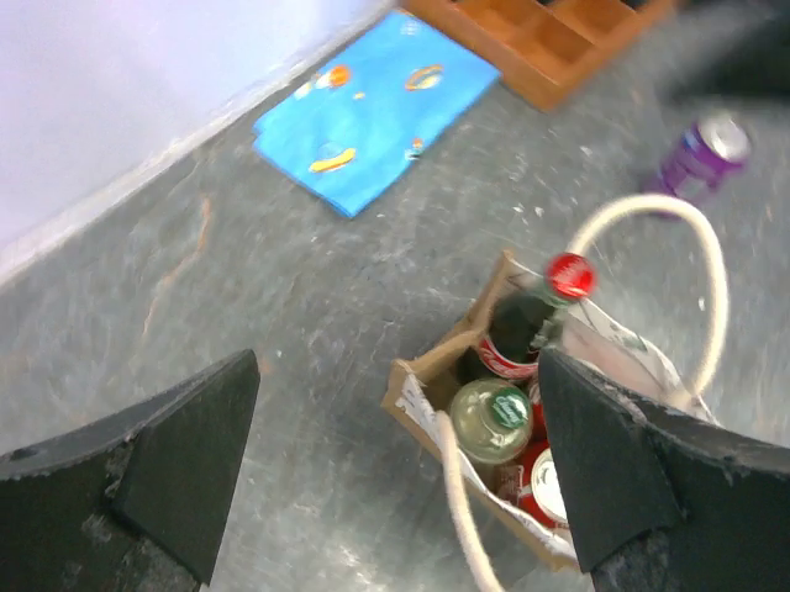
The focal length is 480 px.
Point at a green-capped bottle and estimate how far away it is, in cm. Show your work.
Location: (489, 410)
Edge pixels: (491, 379), (491, 464)
Size in pixels = 464 - 379 = 85 px
Actual size ≈ 6.2 cm
Depth = focal length * actual size / size in pixels = 480 * 6.2 / 85 = 35.0 cm
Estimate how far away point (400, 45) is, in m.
0.632
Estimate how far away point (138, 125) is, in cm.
51.9
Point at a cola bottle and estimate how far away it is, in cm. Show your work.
Location: (525, 320)
Edge pixels: (498, 303), (553, 341)
Size in pixels = sqrt((553 - 498)^2 + (341 - 303)^2) = 67 px
Actual size ≈ 4.4 cm
Depth = focal length * actual size / size in pixels = 480 * 4.4 / 67 = 31.5 cm
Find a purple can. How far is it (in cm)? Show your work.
Location: (711, 151)
Edge pixels: (678, 141), (717, 189)
Size in pixels = sqrt((717 - 678)^2 + (189 - 141)^2) = 62 px
Actual size ≈ 6.4 cm
Depth = focal length * actual size / size in pixels = 480 * 6.4 / 62 = 49.5 cm
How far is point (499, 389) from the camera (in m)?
0.350
